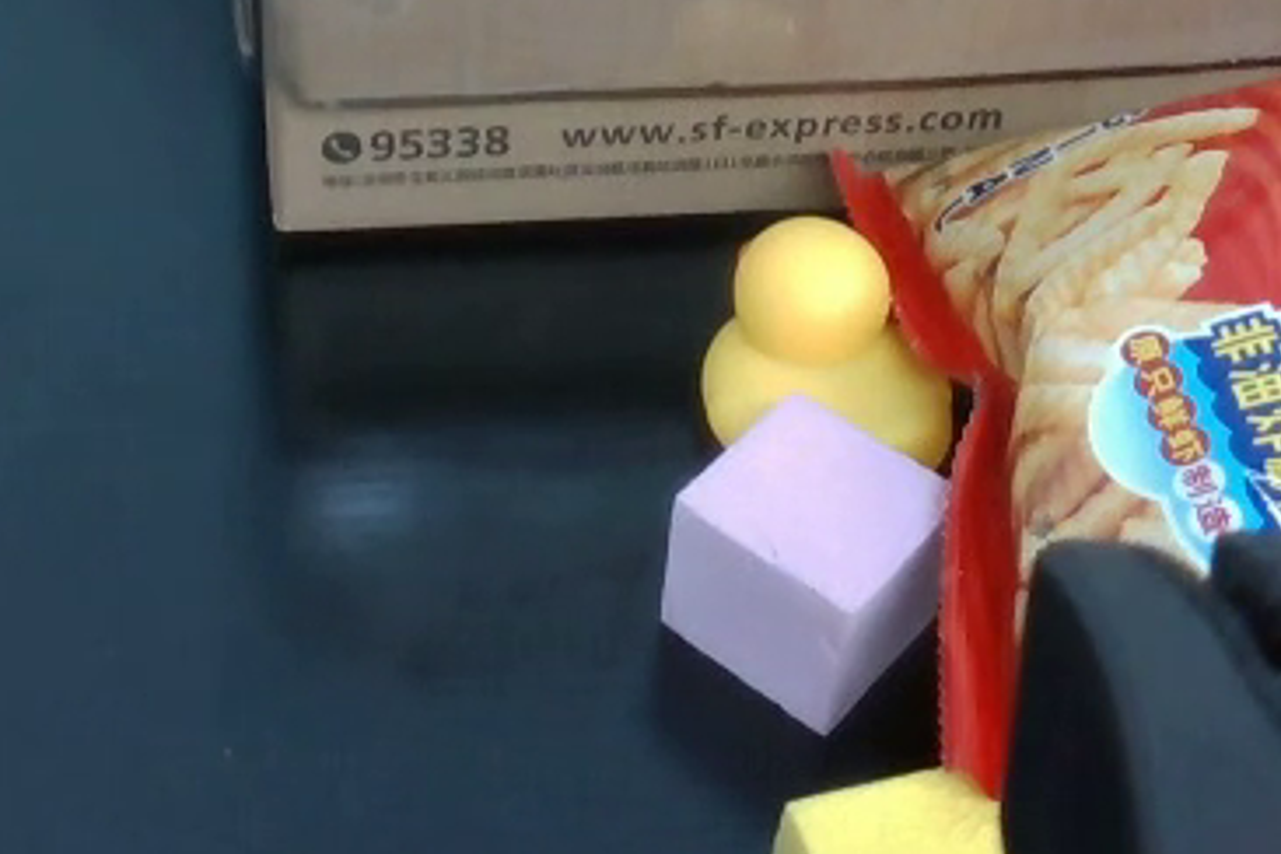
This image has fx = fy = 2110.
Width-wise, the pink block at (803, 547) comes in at five centimetres.
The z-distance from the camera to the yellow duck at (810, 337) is forty-one centimetres.
